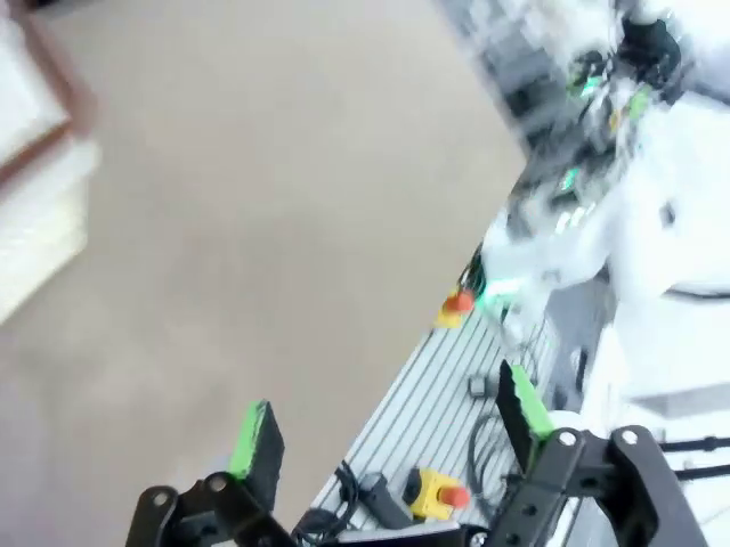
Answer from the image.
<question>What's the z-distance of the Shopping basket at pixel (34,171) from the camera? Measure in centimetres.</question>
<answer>I'd say 13.6 centimetres.</answer>
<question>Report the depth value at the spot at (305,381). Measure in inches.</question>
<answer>Maybe 16.6 inches.</answer>
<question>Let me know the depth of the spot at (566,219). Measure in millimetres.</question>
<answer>I'd say 2668 millimetres.</answer>
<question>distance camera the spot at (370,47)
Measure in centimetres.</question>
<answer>Roughly 58.8 centimetres from the viewpoint.</answer>
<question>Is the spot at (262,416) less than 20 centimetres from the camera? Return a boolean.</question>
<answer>True</answer>
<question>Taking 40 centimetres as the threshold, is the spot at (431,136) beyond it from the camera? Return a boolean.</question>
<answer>True</answer>
